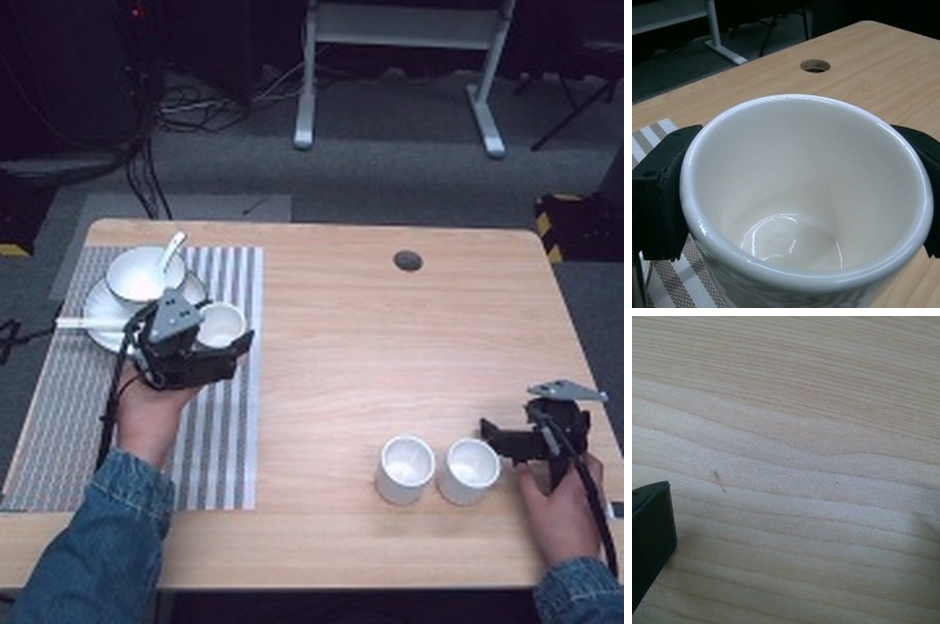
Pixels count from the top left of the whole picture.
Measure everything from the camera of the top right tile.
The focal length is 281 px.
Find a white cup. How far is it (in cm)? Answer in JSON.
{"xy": [807, 193], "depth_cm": 11.8}
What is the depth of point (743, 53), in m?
2.135
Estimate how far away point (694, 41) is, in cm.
232.3
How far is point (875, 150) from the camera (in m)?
0.095
